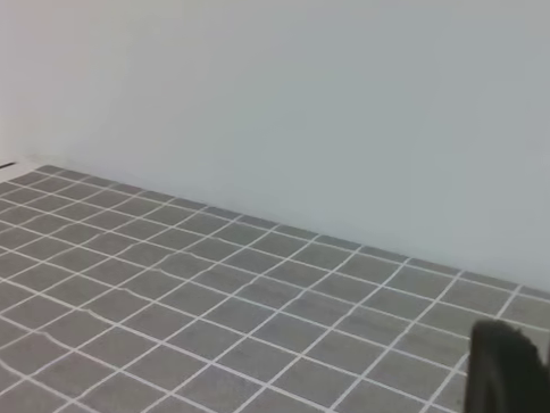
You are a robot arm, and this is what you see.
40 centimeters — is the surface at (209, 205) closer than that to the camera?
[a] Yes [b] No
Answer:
[b] No
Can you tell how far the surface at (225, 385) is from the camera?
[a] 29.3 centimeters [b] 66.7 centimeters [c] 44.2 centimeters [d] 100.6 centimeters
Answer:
[c] 44.2 centimeters
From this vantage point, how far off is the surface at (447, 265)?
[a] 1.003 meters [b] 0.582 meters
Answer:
[b] 0.582 meters
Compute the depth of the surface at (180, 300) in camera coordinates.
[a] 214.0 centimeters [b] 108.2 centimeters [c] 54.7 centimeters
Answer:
[c] 54.7 centimeters
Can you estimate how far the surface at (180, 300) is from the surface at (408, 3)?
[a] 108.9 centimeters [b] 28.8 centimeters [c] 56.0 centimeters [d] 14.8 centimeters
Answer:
[b] 28.8 centimeters
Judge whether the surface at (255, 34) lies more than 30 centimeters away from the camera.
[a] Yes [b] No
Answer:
[a] Yes
